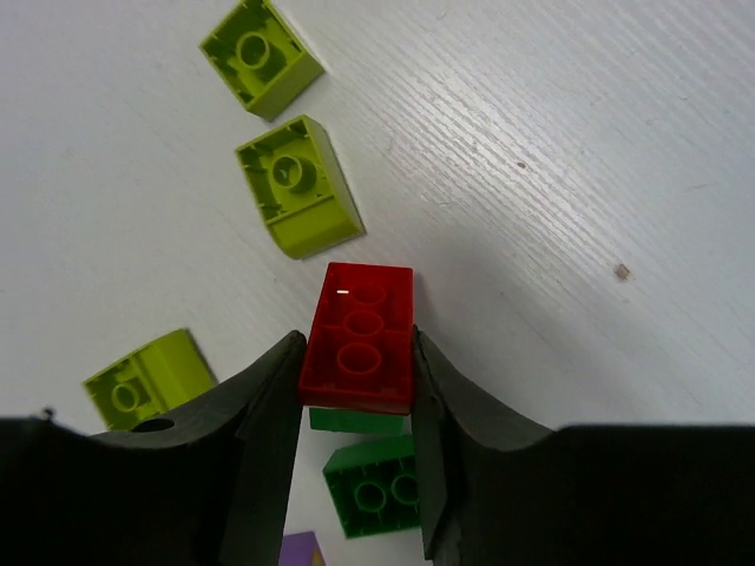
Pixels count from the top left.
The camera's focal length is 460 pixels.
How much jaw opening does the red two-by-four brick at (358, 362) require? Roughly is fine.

About 3cm across.

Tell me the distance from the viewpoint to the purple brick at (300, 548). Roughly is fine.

The depth is 21cm.

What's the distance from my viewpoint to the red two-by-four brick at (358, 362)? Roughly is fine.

The red two-by-four brick at (358, 362) sits about 13cm away.

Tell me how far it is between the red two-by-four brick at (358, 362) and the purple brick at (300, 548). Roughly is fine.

roughly 13cm

